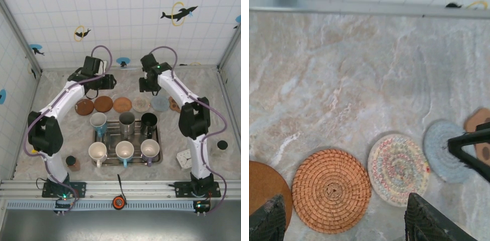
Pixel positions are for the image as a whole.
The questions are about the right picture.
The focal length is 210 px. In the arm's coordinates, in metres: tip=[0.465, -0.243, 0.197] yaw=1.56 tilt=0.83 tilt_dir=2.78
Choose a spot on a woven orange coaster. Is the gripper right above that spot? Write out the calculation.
Woven orange coaster: at (331, 189)
Going straight down, the gripper lands at: (293, 199)
Gap right in the picture ≈ 0.049 m
Gap up in the picture ≈ 0.011 m
Picture right, in the arm's axes = (cos(yaw), sin(yaw)) = (cos(1.56), sin(1.56)) = (0.011, 1.000)
Picture up, in the arm's axes = (-sin(yaw), cos(yaw)) = (-1.000, 0.011)
Move = gap right * picture right + gap up * picture up = 0.049 * (0.011, 1.000) + 0.011 * (-1.000, 0.011) = (-0.010, 0.049) m
Target = tip + move = (0.465, -0.243) + (-0.010, 0.049) = (0.455, -0.194) m
Distance to move = sqrt((-0.010)^2 + 0.049^2) = 0.050 m
Lined up (within 0.02 m)? 0.050 >= 0.02, so no
